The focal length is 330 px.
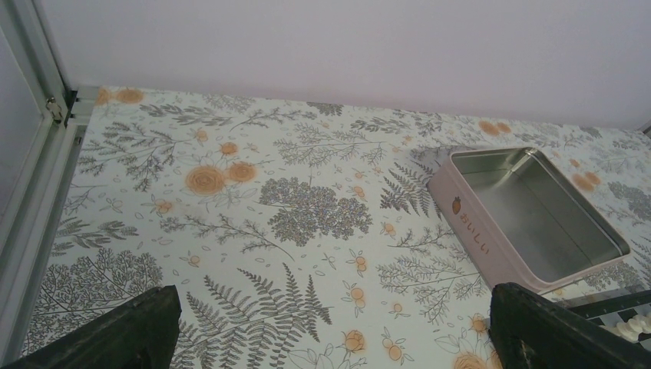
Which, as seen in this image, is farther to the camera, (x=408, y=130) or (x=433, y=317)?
(x=408, y=130)

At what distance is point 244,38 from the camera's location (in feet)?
1.36

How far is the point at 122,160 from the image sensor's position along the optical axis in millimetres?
345

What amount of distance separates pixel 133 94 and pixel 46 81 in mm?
90

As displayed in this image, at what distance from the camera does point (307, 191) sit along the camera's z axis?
0.39 m

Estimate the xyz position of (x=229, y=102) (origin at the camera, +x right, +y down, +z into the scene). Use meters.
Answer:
(-0.131, -0.109, 0.448)

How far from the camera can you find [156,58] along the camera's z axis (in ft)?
1.34

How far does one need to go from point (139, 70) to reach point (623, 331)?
63.7 cm

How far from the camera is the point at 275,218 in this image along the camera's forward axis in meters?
0.35

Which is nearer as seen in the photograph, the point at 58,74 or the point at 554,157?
the point at 58,74

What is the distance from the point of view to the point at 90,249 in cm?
28.0

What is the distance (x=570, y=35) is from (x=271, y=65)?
46.9 centimetres

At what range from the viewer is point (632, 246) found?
0.49m

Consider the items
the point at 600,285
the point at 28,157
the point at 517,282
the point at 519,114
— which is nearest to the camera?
the point at 517,282

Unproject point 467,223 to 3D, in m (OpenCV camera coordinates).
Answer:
(0.166, 0.047, 0.391)

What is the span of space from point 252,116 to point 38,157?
243 mm

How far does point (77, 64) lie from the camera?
0.39 meters
